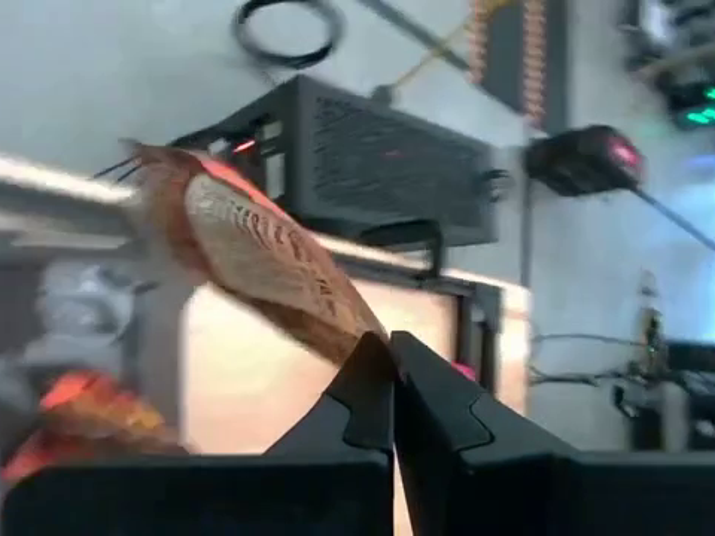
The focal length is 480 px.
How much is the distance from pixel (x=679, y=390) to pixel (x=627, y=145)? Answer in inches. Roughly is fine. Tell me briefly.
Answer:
The 3D distance between pixel (x=679, y=390) and pixel (x=627, y=145) comes to 78 in.
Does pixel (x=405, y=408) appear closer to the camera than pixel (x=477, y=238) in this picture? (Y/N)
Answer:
Y
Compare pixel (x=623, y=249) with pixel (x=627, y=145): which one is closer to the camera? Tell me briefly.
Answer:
From the camera's viewpoint, the closer of pixel (x=623, y=249) and pixel (x=627, y=145) is pixel (x=627, y=145).
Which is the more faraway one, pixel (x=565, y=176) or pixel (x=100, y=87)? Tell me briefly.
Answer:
Seen from the camera, of pixel (x=565, y=176) and pixel (x=100, y=87) the further one is pixel (x=565, y=176).
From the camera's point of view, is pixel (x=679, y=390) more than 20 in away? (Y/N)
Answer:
Y
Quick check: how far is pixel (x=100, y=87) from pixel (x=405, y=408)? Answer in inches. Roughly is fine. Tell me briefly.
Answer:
The distance separating pixel (x=100, y=87) and pixel (x=405, y=408) is roughly 50 in.
